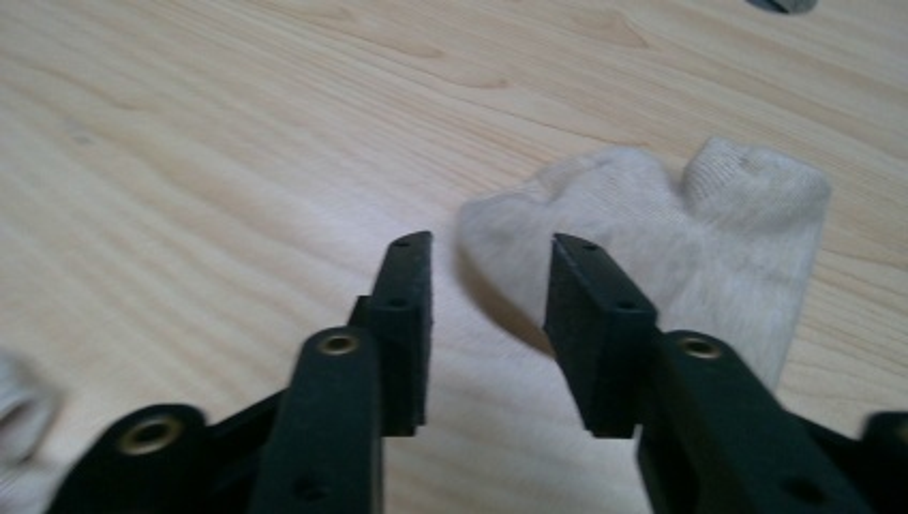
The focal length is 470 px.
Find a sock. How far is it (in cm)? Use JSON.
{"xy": [709, 238], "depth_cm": 15.7}
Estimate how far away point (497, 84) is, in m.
0.201
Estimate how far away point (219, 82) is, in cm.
19.0
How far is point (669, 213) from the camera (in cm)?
16.1
